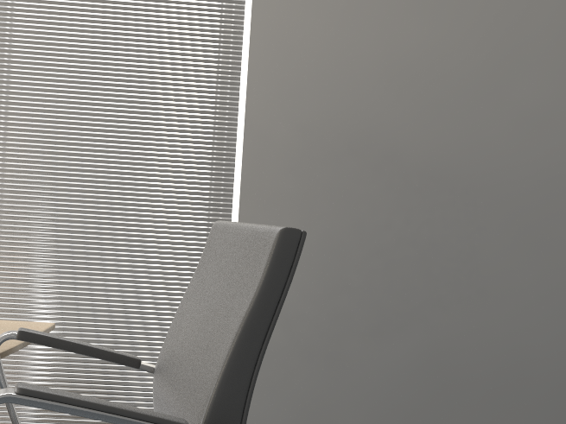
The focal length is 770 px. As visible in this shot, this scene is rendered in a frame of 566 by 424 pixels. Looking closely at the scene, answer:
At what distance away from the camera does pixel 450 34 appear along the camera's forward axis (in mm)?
3019

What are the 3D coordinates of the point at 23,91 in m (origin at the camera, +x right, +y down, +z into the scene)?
(-1.00, -0.46, 2.94)

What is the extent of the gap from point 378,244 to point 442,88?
662mm

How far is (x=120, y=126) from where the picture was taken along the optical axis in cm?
297

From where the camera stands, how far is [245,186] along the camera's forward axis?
2.95 m

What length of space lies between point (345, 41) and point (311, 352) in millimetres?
1215

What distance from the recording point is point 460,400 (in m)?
3.02

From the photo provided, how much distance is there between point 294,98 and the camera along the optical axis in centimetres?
296

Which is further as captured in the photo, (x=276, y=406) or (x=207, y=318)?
(x=276, y=406)

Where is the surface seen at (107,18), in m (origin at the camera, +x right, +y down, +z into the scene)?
(-0.68, -0.75, 2.97)

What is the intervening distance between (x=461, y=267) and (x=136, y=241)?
4.18 ft

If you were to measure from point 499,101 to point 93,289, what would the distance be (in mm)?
1752

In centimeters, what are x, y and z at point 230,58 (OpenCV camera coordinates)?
(-21, -60, 301)

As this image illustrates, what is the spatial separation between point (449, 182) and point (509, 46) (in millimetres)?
587

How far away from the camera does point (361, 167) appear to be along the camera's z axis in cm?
299

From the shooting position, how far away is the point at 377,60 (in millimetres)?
2993

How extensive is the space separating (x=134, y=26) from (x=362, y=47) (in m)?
0.89

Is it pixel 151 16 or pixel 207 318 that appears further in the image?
pixel 151 16

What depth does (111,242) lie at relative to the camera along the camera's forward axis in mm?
2971

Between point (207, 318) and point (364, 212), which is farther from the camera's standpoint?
point (364, 212)

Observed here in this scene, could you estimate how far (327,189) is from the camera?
9.76ft
